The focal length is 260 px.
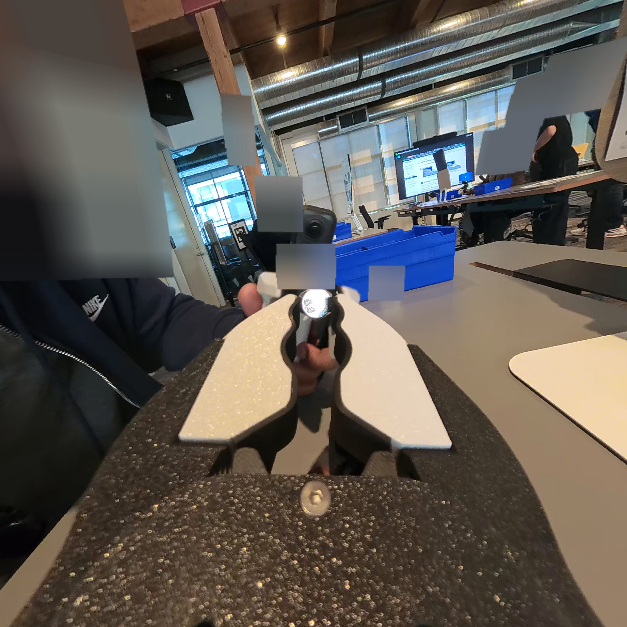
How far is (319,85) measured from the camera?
397.1 cm

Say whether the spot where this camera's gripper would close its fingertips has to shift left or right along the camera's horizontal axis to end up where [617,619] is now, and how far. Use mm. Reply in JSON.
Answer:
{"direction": "right", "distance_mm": 121}

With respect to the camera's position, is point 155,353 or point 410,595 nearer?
point 410,595

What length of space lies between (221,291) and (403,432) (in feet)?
15.34

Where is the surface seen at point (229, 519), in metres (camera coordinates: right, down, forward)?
(-0.015, 0.037, 0.047)

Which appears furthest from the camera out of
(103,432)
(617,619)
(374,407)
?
(103,432)

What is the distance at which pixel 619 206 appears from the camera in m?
2.55

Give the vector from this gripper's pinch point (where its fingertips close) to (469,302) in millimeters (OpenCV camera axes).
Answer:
(246, -9, 270)

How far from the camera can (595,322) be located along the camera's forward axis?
288 mm

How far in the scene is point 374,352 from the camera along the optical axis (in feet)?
0.30

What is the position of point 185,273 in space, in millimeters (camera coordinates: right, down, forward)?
(-1725, -544, 3549)

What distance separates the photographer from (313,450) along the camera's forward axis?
22.1 cm

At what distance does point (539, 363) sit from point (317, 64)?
504.4 centimetres

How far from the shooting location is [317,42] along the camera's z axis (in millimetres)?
3984

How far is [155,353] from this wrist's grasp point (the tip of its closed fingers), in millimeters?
357

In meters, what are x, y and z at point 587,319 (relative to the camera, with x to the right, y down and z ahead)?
(0.310, 0.007, 0.298)

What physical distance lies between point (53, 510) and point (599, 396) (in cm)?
45.5

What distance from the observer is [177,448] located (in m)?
0.06

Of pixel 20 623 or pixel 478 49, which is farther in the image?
pixel 478 49

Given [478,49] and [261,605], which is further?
[478,49]

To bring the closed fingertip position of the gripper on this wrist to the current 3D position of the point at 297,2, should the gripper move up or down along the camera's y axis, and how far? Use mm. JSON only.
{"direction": "up", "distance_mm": 3790}

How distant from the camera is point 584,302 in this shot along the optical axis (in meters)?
0.33

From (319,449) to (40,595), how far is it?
198mm

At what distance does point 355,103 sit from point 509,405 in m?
5.93

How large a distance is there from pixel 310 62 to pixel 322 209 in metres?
4.93

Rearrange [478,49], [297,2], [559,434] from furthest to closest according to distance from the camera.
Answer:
1. [478,49]
2. [297,2]
3. [559,434]

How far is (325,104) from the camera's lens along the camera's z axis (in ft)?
14.91
